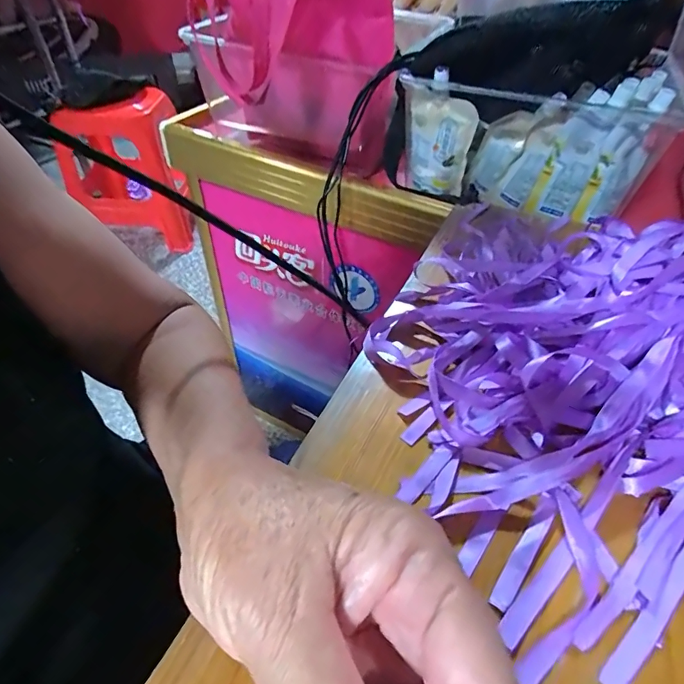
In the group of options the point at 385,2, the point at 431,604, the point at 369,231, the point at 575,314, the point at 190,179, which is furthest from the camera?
the point at 190,179

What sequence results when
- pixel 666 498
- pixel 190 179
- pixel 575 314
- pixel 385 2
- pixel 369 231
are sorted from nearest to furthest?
pixel 666 498 < pixel 575 314 < pixel 385 2 < pixel 369 231 < pixel 190 179

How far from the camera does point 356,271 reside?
2.261 feet

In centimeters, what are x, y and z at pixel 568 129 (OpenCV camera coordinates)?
(23.9, -22.4, 47.2)

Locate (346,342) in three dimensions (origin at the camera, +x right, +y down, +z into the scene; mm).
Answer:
(7, 1, 787)

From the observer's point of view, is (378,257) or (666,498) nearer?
(666,498)

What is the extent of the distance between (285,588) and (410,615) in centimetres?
3.4

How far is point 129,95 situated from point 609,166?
62.39 inches

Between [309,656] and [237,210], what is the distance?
70.8 centimetres

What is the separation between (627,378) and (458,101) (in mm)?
359

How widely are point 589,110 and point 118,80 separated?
164.6cm

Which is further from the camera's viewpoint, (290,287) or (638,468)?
(290,287)

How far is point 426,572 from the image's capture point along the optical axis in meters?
0.116

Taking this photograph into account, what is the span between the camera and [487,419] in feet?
0.932

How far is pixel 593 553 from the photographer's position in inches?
8.91

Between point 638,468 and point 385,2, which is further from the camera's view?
point 385,2

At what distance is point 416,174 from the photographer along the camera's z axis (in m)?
0.563

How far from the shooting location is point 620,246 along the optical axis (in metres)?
0.324

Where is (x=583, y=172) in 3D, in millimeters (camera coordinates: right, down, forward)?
(264, -186, 490)

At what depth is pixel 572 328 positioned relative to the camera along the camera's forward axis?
316 mm

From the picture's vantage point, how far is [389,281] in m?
0.666

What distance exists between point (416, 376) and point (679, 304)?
0.193 m

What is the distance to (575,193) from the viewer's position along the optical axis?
19.80 inches
